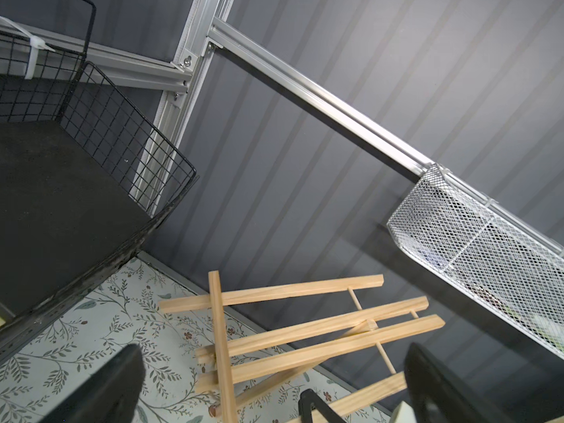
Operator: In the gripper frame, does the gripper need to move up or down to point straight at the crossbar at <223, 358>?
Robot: down
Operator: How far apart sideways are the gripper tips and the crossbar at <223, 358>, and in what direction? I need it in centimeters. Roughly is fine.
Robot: 4 centimeters to the left
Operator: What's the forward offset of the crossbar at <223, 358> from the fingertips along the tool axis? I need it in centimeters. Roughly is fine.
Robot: 10 centimeters
